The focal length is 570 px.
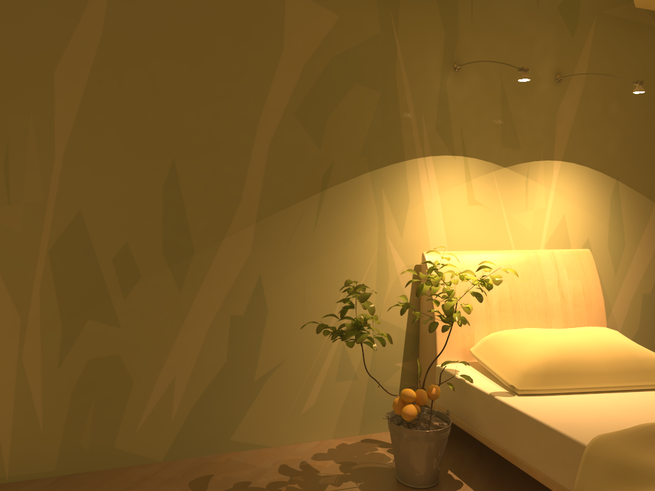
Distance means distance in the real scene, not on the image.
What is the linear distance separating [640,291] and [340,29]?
2275 mm

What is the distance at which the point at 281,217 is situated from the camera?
2534 mm

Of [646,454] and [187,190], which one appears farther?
[187,190]

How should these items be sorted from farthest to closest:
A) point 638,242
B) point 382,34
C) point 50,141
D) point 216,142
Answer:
point 638,242 → point 382,34 → point 216,142 → point 50,141

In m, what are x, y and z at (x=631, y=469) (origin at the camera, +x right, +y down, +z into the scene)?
(0.84, 0.62, 1.57)

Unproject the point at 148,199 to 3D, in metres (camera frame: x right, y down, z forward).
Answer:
(-0.74, -0.19, 2.34)

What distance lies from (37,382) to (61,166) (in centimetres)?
86

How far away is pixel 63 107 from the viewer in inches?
86.8

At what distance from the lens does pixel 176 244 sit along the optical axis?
7.84ft

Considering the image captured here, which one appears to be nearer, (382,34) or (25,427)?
(25,427)

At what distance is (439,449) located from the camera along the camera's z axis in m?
2.22

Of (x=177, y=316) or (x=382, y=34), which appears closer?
(x=177, y=316)

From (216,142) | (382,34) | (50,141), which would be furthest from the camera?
(382,34)

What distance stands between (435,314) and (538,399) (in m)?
0.62

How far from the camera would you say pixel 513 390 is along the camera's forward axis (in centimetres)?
223

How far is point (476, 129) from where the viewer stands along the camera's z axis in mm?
2838

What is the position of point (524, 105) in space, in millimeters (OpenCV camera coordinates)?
(1017, -723, 2923)

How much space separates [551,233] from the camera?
120 inches

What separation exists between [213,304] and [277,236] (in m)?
0.41

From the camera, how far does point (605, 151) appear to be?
3125 mm

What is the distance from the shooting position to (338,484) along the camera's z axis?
226 centimetres

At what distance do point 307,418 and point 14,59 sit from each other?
1.93 meters

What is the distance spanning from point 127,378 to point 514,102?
227 cm
